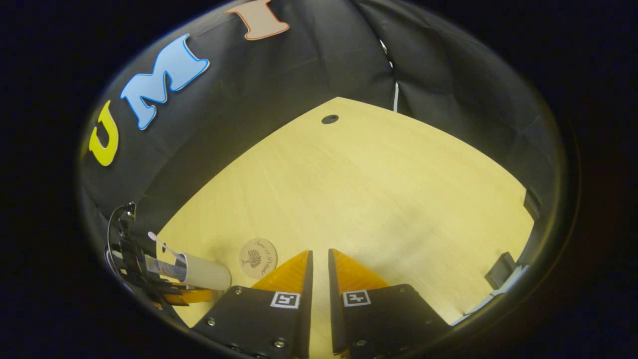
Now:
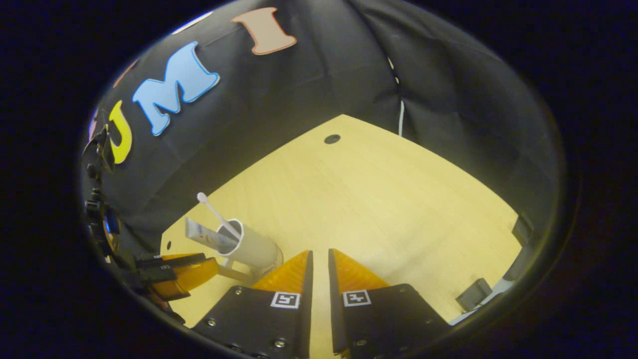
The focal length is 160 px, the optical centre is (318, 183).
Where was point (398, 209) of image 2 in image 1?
[412, 183]
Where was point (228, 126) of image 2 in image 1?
[218, 112]
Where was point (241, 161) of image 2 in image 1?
[234, 150]
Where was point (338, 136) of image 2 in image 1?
[336, 116]
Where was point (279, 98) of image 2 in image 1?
[272, 82]
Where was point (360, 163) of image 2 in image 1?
[363, 140]
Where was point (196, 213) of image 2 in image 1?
[188, 210]
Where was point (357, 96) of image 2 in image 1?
[352, 78]
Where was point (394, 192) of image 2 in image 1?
[404, 166]
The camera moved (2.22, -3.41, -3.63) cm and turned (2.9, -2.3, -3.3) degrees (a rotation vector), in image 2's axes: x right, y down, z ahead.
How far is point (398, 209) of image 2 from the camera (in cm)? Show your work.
Match in image 1: (412, 183)
Lens distortion: too large to triangulate
Estimated depth ≈ 28.5 cm
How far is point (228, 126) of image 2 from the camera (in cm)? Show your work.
Match in image 1: (218, 112)
Lens distortion: too large to triangulate
Estimated depth ≈ 46.8 cm
